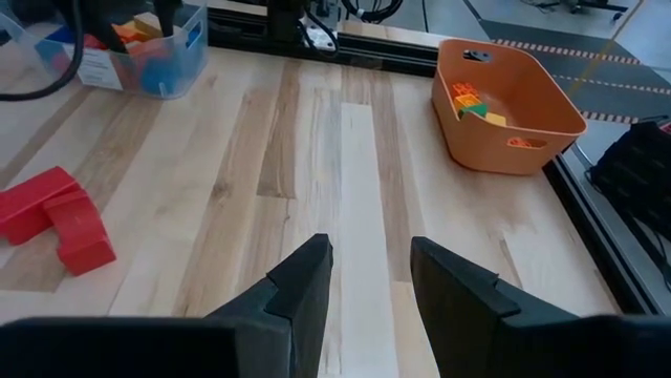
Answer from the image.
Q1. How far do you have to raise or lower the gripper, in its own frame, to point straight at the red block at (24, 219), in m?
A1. Down 0.059 metres.

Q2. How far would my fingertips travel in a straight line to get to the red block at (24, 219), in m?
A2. 0.304 metres.

